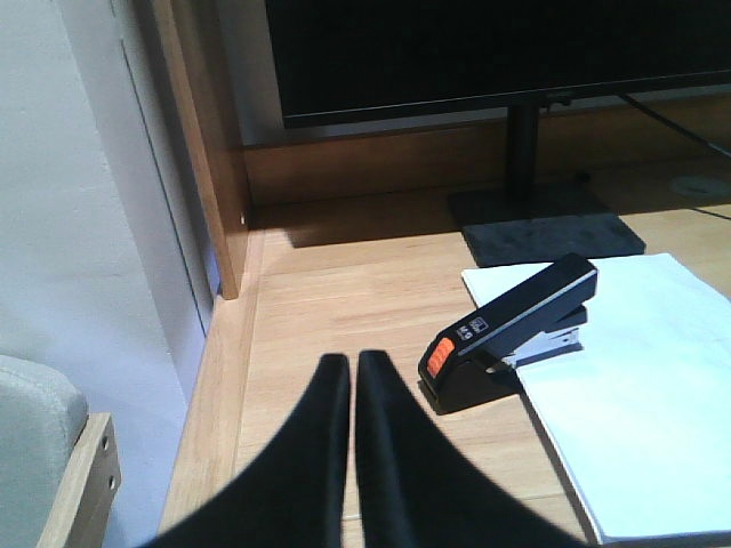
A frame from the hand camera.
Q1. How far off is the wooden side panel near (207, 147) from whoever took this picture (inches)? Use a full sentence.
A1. The distance from the camera to the wooden side panel near (207, 147) is 19.9 inches.

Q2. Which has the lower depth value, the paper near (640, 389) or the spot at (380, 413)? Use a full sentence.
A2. When the paper near (640, 389) and the spot at (380, 413) are compared by distance to the camera, the closer is the spot at (380, 413).

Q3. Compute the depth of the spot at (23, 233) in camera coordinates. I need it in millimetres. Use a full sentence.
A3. The depth of the spot at (23, 233) is 514 millimetres.

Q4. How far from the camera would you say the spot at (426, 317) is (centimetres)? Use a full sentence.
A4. The range from the camera to the spot at (426, 317) is 52.3 centimetres.

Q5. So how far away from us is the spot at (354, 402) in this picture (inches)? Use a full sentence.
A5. The spot at (354, 402) lies at roughly 4.5 inches from the camera.

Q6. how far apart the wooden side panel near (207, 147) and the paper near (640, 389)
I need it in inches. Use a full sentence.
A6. Going straight from the wooden side panel near (207, 147) to the paper near (640, 389) covers 15.8 inches.

